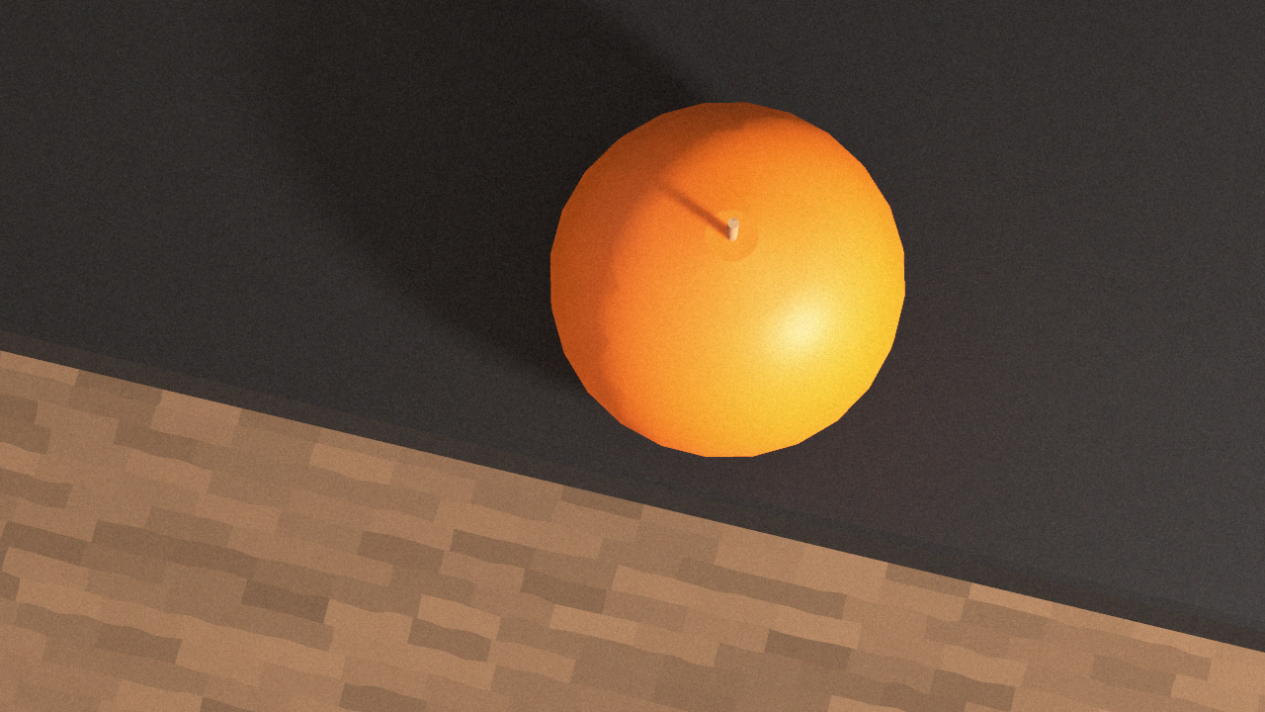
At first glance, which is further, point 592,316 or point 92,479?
point 92,479

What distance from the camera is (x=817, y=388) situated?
2.447 feet

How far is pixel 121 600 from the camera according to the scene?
1751 mm

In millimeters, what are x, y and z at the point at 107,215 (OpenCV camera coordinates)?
(-132, -35, 816)

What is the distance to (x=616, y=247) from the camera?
2.431ft

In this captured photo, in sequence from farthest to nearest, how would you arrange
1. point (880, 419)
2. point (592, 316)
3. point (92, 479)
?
point (92, 479) > point (880, 419) > point (592, 316)

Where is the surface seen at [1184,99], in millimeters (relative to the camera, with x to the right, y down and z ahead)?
(140, -65, 824)

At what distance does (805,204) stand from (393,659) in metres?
1.037

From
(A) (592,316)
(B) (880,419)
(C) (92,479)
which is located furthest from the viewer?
(C) (92,479)

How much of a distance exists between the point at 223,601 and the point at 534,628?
16.8 cm

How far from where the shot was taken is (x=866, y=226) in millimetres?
747

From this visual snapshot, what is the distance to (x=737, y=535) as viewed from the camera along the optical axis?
1.760 metres

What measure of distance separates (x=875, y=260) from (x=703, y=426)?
55mm

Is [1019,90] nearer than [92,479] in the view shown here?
Yes

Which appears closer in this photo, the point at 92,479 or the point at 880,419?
the point at 880,419

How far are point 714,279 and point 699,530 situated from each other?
1.034m

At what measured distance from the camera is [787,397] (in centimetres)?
74.3

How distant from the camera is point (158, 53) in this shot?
82.6 centimetres

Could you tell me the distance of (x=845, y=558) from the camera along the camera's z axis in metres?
1.757

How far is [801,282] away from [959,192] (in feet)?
0.317

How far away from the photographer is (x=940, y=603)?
1.752 metres

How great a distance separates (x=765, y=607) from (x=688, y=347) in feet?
3.368

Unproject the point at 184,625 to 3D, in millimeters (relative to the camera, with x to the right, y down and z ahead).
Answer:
(-241, 145, 1748)
